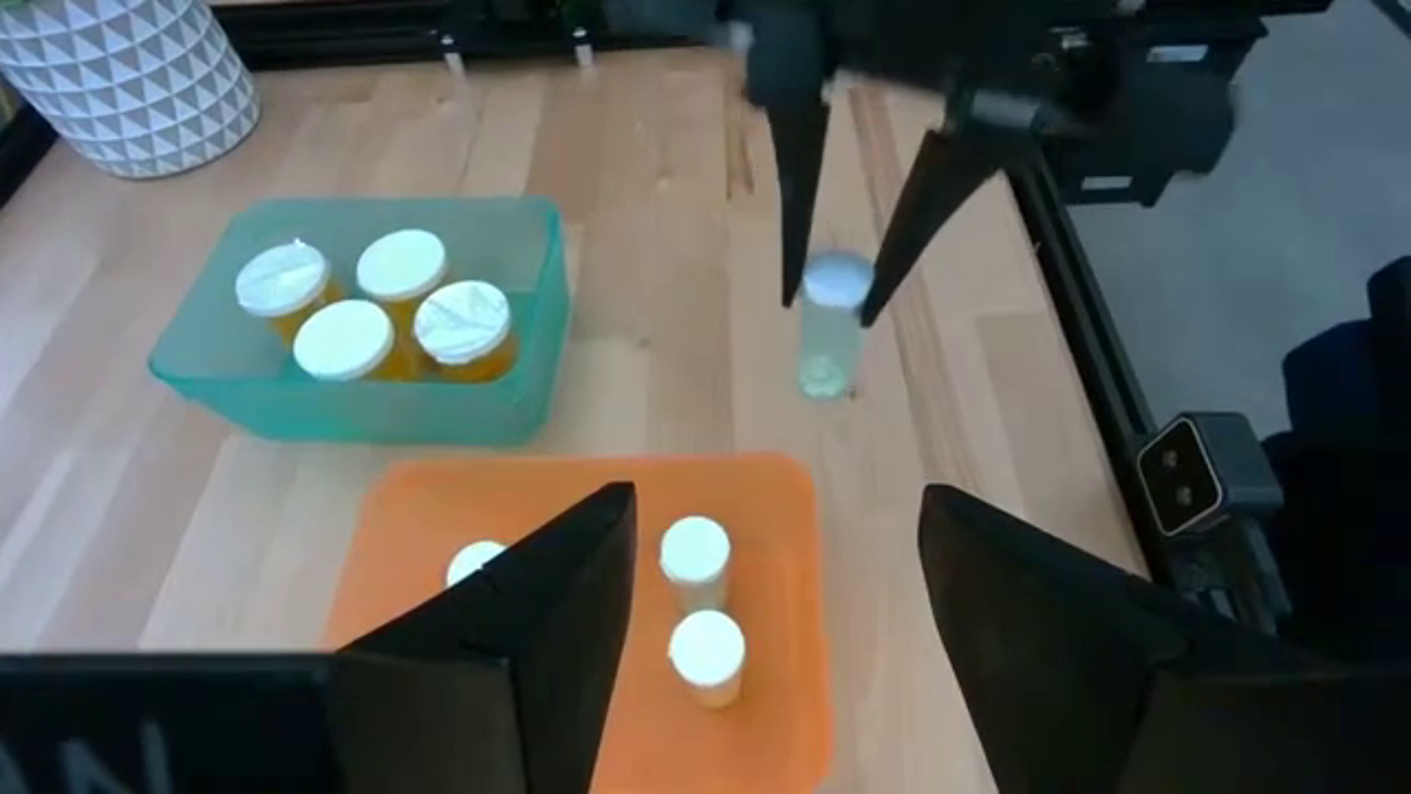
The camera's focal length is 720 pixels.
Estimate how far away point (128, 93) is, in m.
0.47
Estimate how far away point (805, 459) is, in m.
0.37
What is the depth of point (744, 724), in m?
0.30
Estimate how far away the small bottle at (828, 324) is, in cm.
29.0
